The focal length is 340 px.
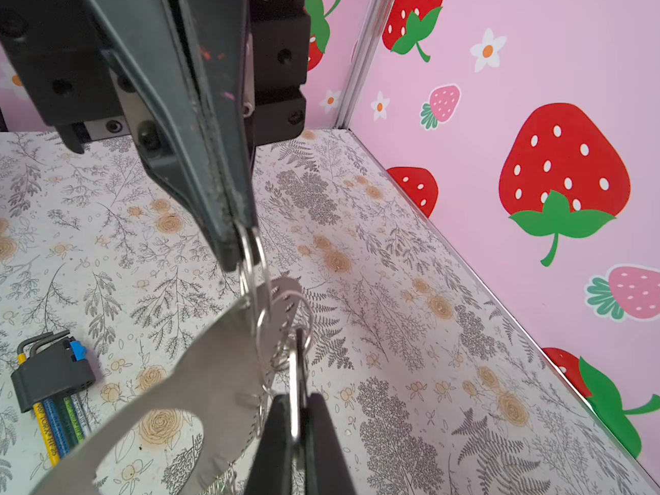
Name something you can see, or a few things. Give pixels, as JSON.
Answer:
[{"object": "linked rings", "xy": [277, 326]}]

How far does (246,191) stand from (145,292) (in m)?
0.405

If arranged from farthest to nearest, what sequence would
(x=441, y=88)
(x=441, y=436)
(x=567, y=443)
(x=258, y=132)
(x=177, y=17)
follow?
1. (x=441, y=88)
2. (x=567, y=443)
3. (x=441, y=436)
4. (x=258, y=132)
5. (x=177, y=17)

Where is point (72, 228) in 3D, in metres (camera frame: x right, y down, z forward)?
(-0.356, -0.025, 0.440)

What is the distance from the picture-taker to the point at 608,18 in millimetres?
456

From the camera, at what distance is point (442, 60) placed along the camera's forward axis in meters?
0.657

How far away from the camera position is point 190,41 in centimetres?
8.5

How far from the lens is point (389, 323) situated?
1.662 feet

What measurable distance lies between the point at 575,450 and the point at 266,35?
569 mm

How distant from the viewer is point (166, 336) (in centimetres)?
39.0

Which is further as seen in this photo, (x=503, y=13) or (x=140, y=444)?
(x=503, y=13)

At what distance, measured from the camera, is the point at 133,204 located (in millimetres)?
500

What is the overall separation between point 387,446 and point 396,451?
10 millimetres

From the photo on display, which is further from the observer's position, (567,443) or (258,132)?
(567,443)

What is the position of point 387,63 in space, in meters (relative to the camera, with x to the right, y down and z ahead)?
(0.128, -0.395, 0.769)

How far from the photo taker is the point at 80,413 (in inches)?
12.44

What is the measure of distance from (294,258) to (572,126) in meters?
0.440

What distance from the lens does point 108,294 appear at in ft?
1.308
